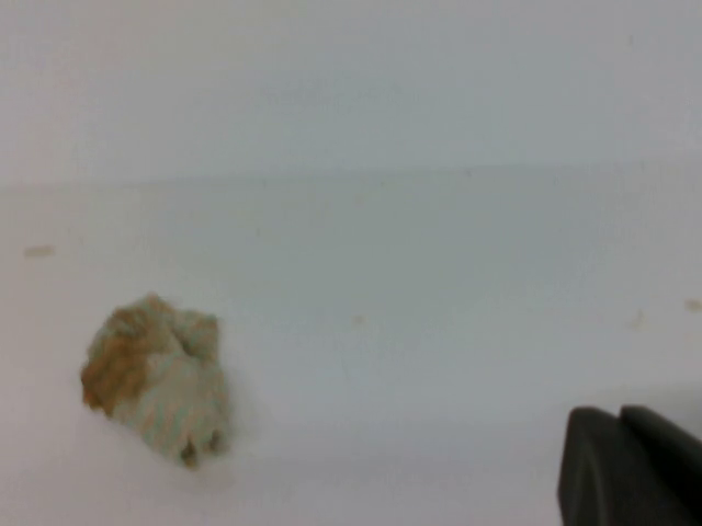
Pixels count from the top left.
Given the spot at pixel (524, 135) and the spot at pixel (416, 467), return the one farther from the camera.
Answer: The spot at pixel (524, 135).
Estimate how far from the lens the stained wad near (157, 376) is. Report lengths in centimetres.
Answer: 37.6 centimetres.
How far do you reckon the spot at pixel (105, 470) is from the stained wad near (157, 376) in centimetres?
Answer: 5.6 centimetres.
